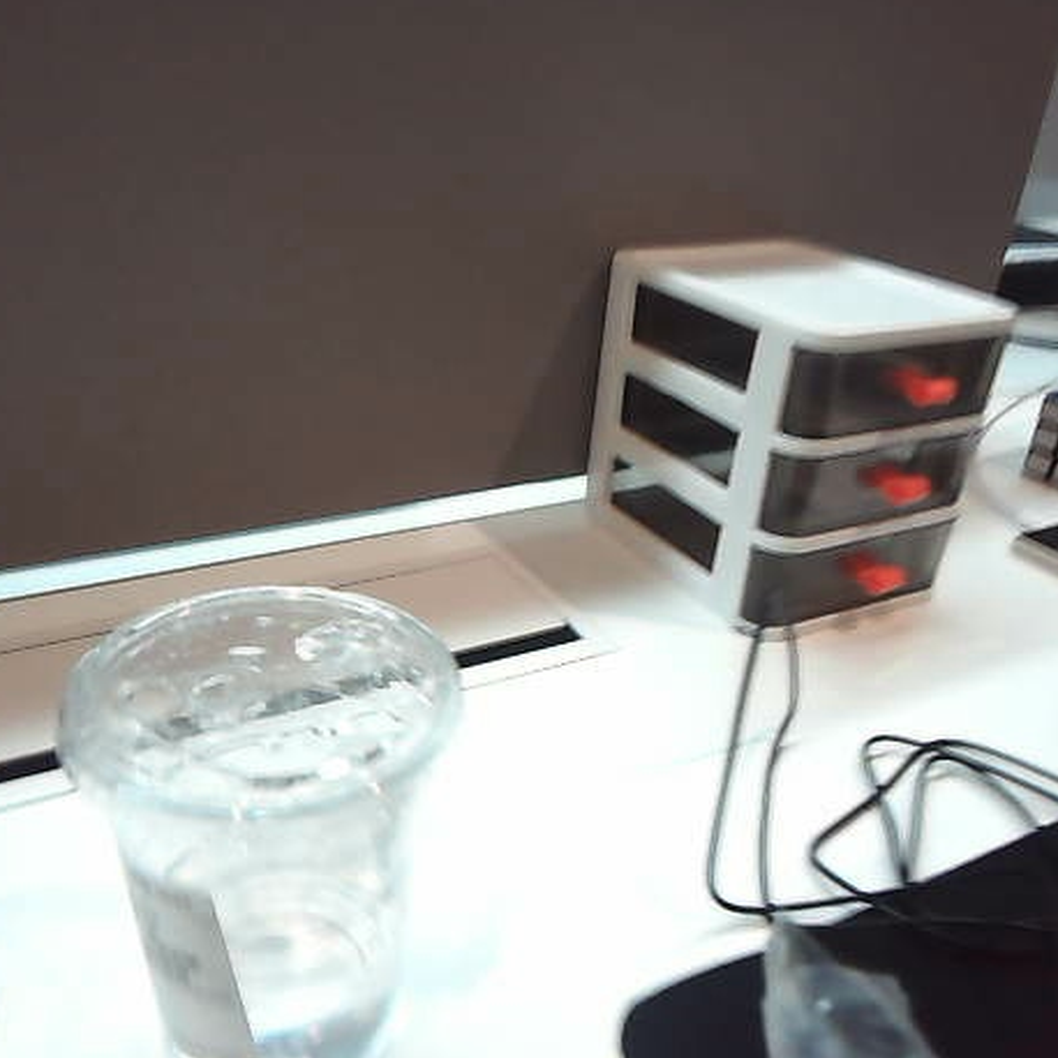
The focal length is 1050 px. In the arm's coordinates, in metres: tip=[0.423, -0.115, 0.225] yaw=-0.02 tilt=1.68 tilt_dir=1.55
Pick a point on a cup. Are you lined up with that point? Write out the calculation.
Cup: at (262, 823)
Spot straight below the gripper: below the picture
Error right in the picture ≈ -0.034 m
Error up in the picture ≈ 0.110 m
Picture right, in the arm's axes = (cos(yaw), sin(yaw)) = (cos(-0.02), sin(-0.02)) = (1.000, -0.020)
Picture up, in the arm's axes = (-sin(yaw), cos(yaw)) = (0.020, 1.000)
Move = error right × picture right + error up × picture up = -0.034 × (1.000, -0.020) + 0.110 × (0.020, 1.000) = (-0.032, 0.111) m
New position = tip + move = (0.423, -0.115) + (-0.032, 0.111) = (0.391, -0.004) m
Length of the move = √((-0.032)² + 0.111²) = 0.116 m
Lined up (within 0.02 m)? 0.116 ≥ 0.02, so no
